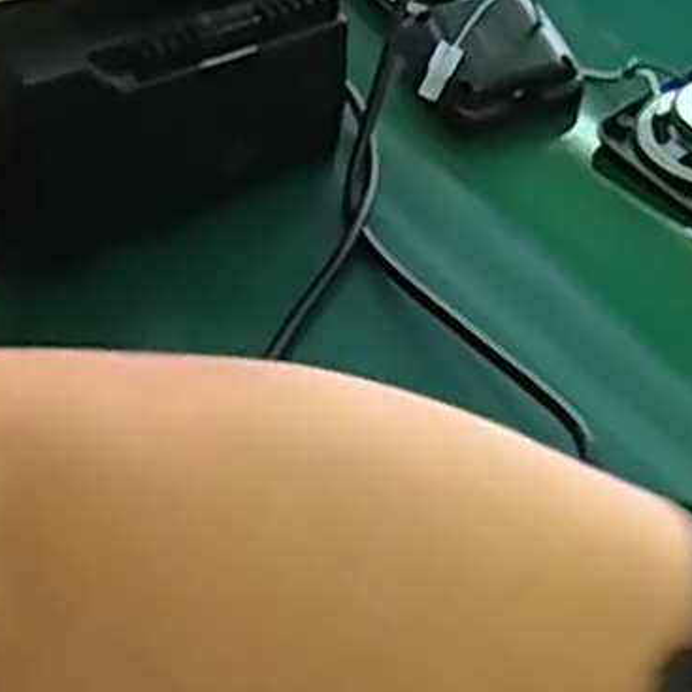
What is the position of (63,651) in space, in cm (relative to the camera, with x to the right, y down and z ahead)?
(-5.4, 5.9, 23.1)

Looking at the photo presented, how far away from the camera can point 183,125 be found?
0.476m

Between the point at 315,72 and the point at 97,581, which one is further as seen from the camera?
the point at 315,72

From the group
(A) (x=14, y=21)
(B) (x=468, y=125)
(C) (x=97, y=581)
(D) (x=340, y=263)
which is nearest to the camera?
(C) (x=97, y=581)

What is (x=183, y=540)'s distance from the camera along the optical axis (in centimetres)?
23.0

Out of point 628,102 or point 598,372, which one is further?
point 628,102

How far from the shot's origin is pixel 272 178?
0.502 meters

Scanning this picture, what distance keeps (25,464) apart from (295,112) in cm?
29.5

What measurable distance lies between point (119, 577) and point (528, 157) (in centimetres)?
36.9

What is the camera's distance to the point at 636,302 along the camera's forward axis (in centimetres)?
51.3

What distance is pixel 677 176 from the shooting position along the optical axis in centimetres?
52.3

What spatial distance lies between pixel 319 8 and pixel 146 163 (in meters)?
0.091

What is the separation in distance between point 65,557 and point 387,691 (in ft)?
0.230

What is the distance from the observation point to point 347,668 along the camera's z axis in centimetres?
24.2

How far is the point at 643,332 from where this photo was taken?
505 millimetres

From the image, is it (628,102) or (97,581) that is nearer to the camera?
(97,581)

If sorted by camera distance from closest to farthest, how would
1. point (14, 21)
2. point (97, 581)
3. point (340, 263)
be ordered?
point (97, 581), point (14, 21), point (340, 263)

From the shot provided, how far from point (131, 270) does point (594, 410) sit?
7.59 inches

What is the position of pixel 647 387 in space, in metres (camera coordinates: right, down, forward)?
(0.118, 0.016, 0.493)

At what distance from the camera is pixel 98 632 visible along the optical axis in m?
0.229

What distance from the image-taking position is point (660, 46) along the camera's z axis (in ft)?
2.157

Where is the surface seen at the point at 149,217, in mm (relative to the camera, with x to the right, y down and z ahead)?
(-80, -52, 490)

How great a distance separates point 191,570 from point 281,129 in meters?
0.292
